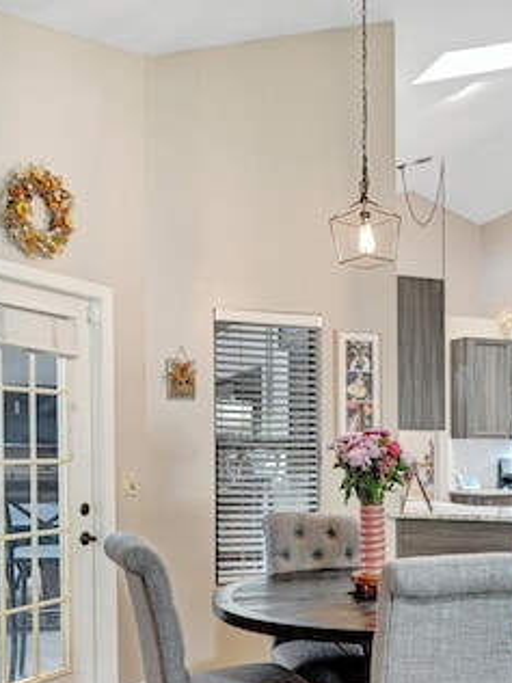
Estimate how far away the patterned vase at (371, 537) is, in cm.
313.5
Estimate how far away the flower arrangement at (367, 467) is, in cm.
302.1
